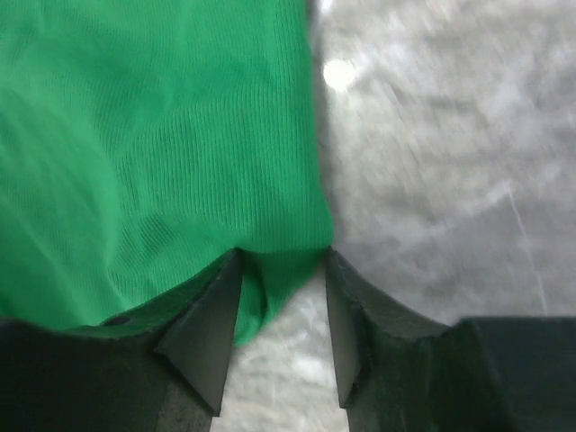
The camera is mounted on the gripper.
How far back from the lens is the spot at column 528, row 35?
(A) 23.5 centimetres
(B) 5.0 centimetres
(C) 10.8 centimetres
C
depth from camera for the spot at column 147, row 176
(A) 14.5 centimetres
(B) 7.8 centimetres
A
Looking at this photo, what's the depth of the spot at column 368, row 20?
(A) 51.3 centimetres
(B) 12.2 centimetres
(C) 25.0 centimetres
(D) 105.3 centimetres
B
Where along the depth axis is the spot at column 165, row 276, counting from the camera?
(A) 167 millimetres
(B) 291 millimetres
A
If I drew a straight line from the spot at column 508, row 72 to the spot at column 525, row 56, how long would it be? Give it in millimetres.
6 millimetres.
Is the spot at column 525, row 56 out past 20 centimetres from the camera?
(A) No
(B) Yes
A
